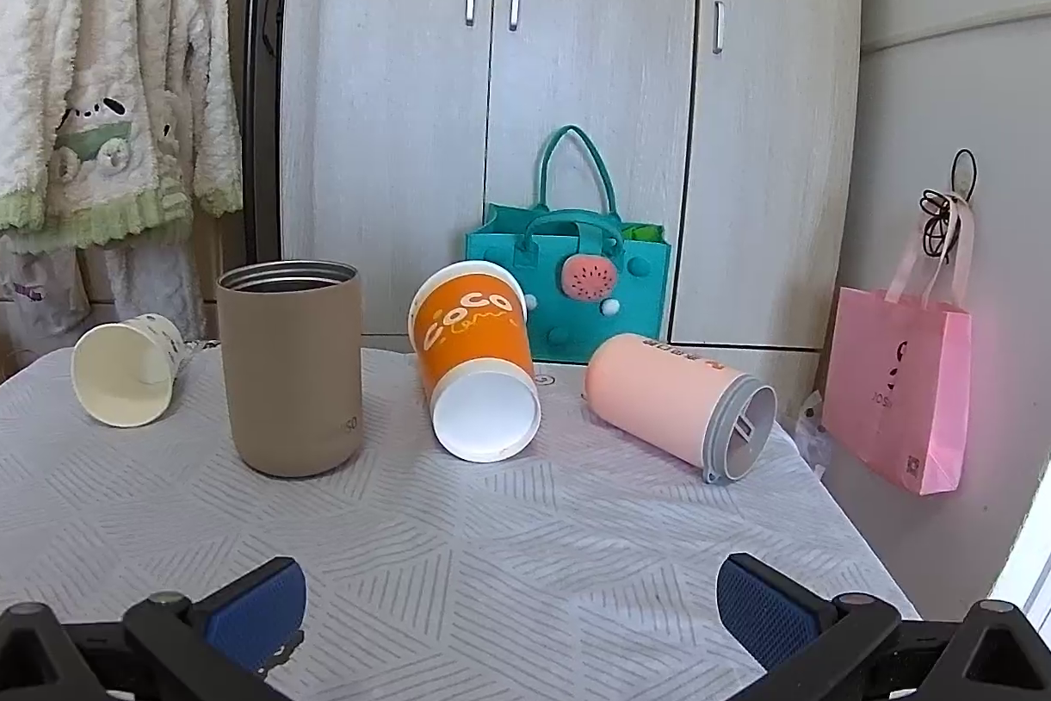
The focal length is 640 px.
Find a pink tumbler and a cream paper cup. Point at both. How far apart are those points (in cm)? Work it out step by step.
Pink tumbler: at (682, 407), depth ≈ 34.9 cm
Cream paper cup: at (127, 373), depth ≈ 36.1 cm
Offset in the image plane ≈ 34.4 cm
Depth offset = 36.1 - 34.9 = 1.2 cm
Distance = √(offset in the image plane² + depth offset²) = √(34.4² + 1.2²) = 34.4 cm
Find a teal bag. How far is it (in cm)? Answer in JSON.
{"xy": [566, 282], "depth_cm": 87.7}
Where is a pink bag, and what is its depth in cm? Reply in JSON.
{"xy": [898, 393], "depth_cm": 84.3}
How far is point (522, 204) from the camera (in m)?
1.051
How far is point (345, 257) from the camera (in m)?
1.060
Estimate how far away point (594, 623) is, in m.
0.243
